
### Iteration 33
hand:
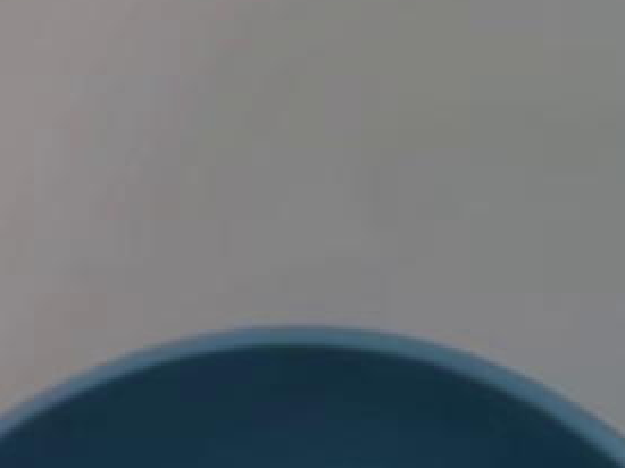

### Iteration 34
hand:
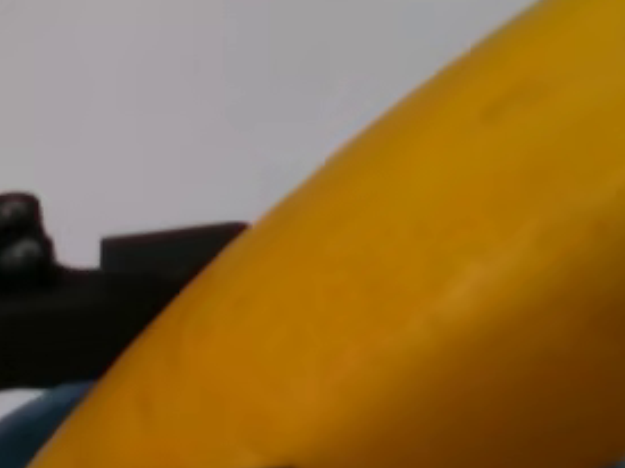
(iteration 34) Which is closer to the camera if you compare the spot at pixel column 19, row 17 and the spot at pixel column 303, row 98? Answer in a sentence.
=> Looking at the spot at pixel column 19, row 17 and the spot at pixel column 303, row 98, what sits nearer the lens is the spot at pixel column 303, row 98.

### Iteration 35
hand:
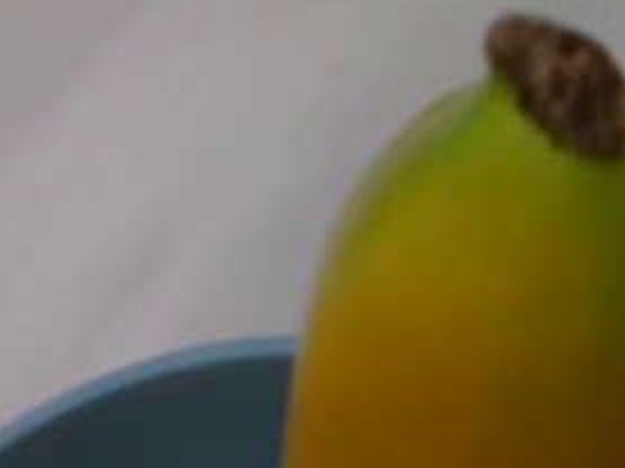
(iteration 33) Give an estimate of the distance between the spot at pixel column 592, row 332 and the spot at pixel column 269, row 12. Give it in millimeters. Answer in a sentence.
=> The direct distance between the spot at pixel column 592, row 332 and the spot at pixel column 269, row 12 works out to 154 millimeters.
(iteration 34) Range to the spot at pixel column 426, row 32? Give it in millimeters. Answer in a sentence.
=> Along the camera's viewing axis, the spot at pixel column 426, row 32 is 441 millimeters out.
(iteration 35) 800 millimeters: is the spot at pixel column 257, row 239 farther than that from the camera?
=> no
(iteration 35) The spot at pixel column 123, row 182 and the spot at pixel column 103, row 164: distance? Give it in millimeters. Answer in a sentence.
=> Measured point to point, the spot at pixel column 123, row 182 and the spot at pixel column 103, row 164 are 10 millimeters apart.
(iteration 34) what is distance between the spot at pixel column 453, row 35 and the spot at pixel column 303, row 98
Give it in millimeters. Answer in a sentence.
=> Between the spot at pixel column 453, row 35 and the spot at pixel column 303, row 98, the distance is 52 millimeters.
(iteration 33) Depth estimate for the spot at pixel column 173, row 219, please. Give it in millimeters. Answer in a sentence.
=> Seen from the camera, the spot at pixel column 173, row 219 lies at a depth of 388 millimeters.
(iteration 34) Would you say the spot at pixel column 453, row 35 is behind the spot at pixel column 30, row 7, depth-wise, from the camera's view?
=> no
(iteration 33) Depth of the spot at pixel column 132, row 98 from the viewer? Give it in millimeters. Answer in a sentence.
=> The image puts the spot at pixel column 132, row 98 at a depth of 418 millimeters.
